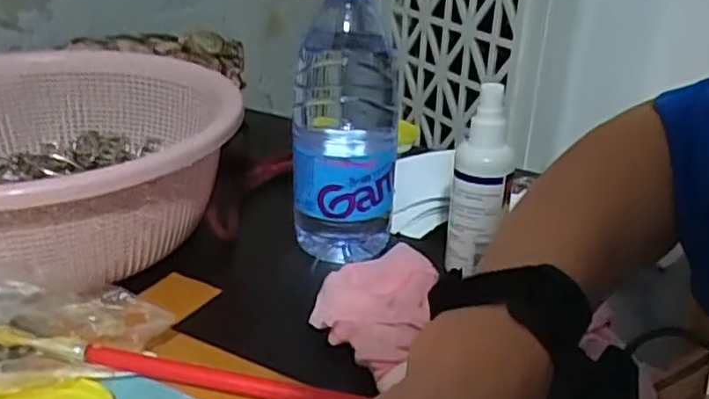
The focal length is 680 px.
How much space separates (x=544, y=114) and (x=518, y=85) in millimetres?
42

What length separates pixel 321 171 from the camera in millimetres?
450

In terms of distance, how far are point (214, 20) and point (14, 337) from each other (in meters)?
0.56

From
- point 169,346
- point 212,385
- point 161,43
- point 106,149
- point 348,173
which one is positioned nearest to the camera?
point 212,385

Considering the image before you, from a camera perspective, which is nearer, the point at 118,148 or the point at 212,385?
the point at 212,385

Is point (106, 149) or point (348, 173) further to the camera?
point (106, 149)

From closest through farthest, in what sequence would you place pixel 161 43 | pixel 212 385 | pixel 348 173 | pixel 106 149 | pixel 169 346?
pixel 212 385, pixel 169 346, pixel 348 173, pixel 106 149, pixel 161 43

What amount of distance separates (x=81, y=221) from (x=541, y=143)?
543 millimetres

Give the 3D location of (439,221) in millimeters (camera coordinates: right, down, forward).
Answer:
(65, 17, 526)

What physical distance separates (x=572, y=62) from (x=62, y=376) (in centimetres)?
55.4

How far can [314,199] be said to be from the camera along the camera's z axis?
1.520 feet

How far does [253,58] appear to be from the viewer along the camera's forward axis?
3.158 ft

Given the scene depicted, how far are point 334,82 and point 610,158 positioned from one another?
0.18m

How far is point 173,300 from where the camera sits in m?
0.47

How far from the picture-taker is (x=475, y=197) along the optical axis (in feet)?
1.44

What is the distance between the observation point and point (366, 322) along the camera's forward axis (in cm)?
37.8

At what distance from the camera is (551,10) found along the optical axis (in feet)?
2.07

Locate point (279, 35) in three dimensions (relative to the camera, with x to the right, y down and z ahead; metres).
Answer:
(-0.103, -0.225, 0.939)

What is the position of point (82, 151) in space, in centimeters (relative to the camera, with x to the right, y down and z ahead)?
(-23.0, -4.0, 57.4)

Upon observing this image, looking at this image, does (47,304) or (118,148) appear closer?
(47,304)

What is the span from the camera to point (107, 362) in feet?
1.18

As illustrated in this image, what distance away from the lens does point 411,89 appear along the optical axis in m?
1.03

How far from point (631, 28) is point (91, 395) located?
2.082ft
